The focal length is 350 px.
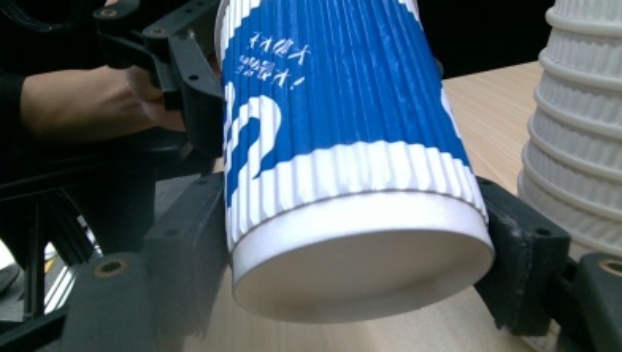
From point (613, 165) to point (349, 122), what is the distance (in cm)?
10.5

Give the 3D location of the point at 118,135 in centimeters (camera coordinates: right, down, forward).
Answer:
(-19.6, -4.1, 34.9)

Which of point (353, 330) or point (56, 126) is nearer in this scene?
point (353, 330)

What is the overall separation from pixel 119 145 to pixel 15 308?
3.132 ft

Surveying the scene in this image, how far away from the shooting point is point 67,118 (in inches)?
12.72

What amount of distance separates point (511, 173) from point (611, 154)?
20.4 centimetres

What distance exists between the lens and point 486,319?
0.619 ft

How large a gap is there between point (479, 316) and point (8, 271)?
1.404 meters

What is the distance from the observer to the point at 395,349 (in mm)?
181

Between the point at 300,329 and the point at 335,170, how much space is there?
0.546 feet

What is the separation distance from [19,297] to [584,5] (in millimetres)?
1341

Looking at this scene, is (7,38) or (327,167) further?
(7,38)

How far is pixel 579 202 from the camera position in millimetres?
123

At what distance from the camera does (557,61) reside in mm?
122

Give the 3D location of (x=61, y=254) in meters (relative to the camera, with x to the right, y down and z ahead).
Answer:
(-0.800, 0.251, 1.096)

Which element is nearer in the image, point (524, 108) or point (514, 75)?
point (524, 108)

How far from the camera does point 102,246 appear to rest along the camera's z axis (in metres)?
0.404

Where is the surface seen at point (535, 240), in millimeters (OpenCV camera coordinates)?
(43, 12, 66)

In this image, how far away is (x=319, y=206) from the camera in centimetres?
5.7

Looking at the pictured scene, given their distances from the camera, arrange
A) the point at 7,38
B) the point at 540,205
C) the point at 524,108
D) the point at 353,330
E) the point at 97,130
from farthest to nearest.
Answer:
the point at 7,38, the point at 524,108, the point at 97,130, the point at 353,330, the point at 540,205

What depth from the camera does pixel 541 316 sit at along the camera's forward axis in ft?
0.237

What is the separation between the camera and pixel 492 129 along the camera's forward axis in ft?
1.224

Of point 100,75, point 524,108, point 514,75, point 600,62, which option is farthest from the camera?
point 514,75
